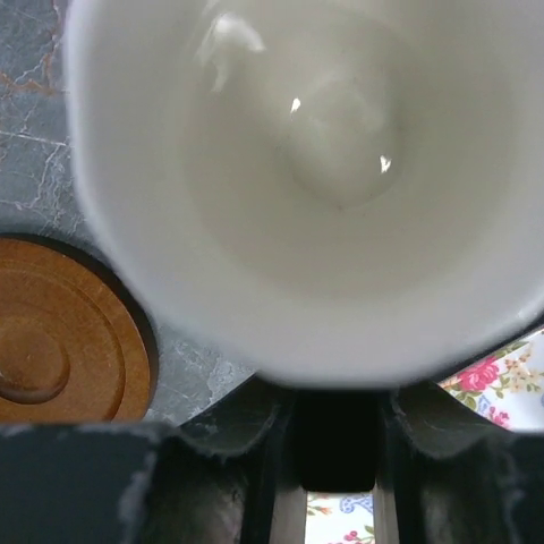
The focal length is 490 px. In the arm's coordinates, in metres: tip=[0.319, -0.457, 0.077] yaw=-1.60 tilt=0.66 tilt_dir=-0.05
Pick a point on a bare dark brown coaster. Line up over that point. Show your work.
Bare dark brown coaster: at (11, 346)
Spot straight below the gripper: (338, 334)
Error right in the picture ≈ -0.138 m
Error up in the picture ≈ -0.023 m
Picture right, in the arm's axes = (cos(yaw), sin(yaw)) = (cos(-1.60), sin(-1.60)) = (-0.029, -1.000)
Picture up, in the arm's axes = (-sin(yaw), cos(yaw)) = (1.000, -0.029)
Move = error right * picture right + error up * picture up = -0.138 * (-0.029, -1.000) + (-0.023) * (1.000, -0.029) = (-0.019, 0.139) m
New position = tip + move = (0.319, -0.457) + (-0.019, 0.139) = (0.300, -0.318) m
Length of the move = sqrt((-0.019)^2 + 0.139^2) = 0.140 m
Lined up before moving (within 0.02 m)? 0.140 >= 0.02, so no
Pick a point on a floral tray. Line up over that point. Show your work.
Floral tray: at (540, 385)
Spot straight below the gripper: (338, 334)
Error right in the picture ≈ 0.090 m
Error up in the picture ≈ -0.047 m
Picture right, in the arm's axes = (cos(yaw), sin(yaw)) = (cos(-1.60), sin(-1.60)) = (-0.029, -1.000)
Picture up, in the arm's axes = (-sin(yaw), cos(yaw)) = (1.000, -0.029)
Move = error right * picture right + error up * picture up = 0.090 * (-0.029, -1.000) + (-0.047) * (1.000, -0.029) = (-0.050, -0.089) m
New position = tip + move = (0.319, -0.457) + (-0.050, -0.089) = (0.269, -0.546) m
Length of the move = sqrt((-0.050)^2 + (-0.089)^2) = 0.102 m
Lined up before moving (within 0.02 m)? 0.102 >= 0.02, so no
